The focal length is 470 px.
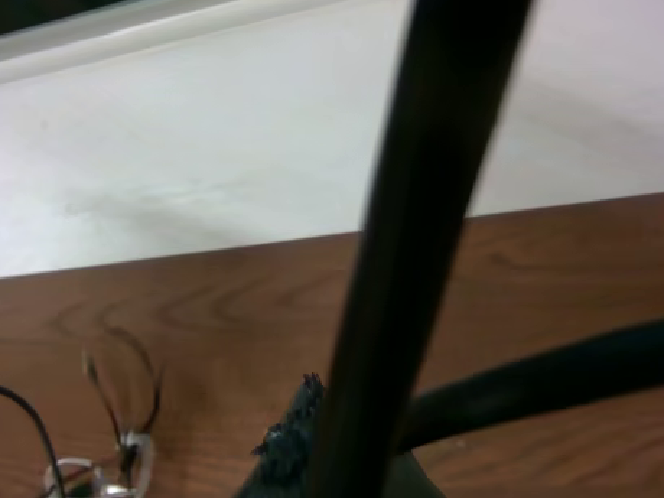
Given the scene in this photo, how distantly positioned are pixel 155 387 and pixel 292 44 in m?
0.502

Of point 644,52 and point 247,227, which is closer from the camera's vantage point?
point 644,52

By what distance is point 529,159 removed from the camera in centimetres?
58.8

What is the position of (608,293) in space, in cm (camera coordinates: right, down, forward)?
(33.8, 5.5, 57.1)

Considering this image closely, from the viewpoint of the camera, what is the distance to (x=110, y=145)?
0.577 meters

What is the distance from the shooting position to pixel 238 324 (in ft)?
2.269

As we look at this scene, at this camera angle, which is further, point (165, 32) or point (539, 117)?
point (539, 117)

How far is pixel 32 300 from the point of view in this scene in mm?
832

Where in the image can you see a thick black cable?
[436, 181]

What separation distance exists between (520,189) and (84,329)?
27.86 inches

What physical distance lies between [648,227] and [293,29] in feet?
1.655

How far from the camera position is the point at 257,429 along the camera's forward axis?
0.599 m

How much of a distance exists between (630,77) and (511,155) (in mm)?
145

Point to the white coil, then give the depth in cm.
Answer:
(90, 477), 62.5 cm

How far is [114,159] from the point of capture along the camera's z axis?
0.598 metres

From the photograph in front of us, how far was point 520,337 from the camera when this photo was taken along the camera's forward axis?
573 mm

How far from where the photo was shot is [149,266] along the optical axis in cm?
80.0

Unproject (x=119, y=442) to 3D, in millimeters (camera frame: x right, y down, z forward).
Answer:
(-294, 267, 641)

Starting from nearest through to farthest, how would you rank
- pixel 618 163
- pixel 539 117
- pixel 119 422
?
pixel 539 117 < pixel 618 163 < pixel 119 422
